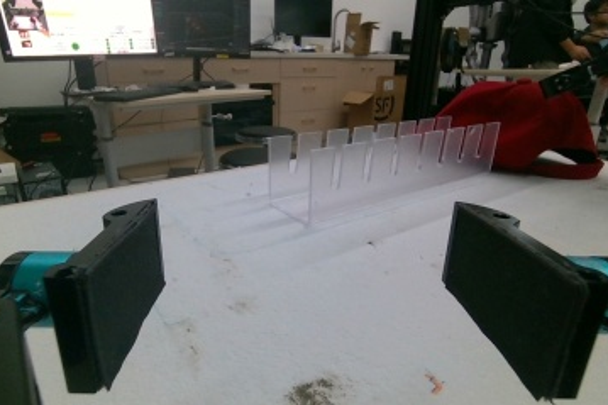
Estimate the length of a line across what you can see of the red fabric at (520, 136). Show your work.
Physical size: about 11.8 cm
Edges: (516, 170), (529, 79)
Size in the image = sqrt((529 - 516)^2 + (170 - 79)^2) = 92 px
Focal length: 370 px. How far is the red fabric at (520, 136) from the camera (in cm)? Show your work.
Distance from the camera = focal length * physical size / size in the image = 370 * 11.8 / 92 = 47.5 cm
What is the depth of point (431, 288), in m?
0.235
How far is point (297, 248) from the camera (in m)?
0.287
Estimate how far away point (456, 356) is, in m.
0.181
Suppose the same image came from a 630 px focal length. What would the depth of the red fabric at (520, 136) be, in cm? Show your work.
Distance from the camera = focal length * physical size / size in the image = 630 * 11.8 / 92 = 80.8 cm
